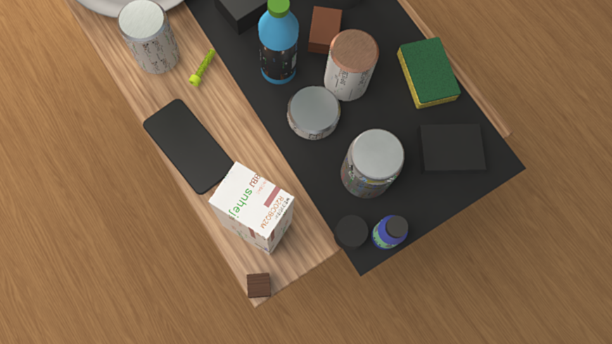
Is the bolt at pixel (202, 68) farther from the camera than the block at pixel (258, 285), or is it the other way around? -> The bolt
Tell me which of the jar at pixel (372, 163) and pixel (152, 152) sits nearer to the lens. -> The jar at pixel (372, 163)
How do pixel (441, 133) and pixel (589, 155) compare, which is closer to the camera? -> Pixel (441, 133)
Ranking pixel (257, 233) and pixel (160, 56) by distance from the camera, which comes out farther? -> Pixel (160, 56)
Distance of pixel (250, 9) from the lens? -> Approximately 83 centimeters
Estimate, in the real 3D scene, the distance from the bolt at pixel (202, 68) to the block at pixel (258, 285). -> Approximately 37 centimeters
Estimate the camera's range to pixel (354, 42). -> Approximately 75 centimeters
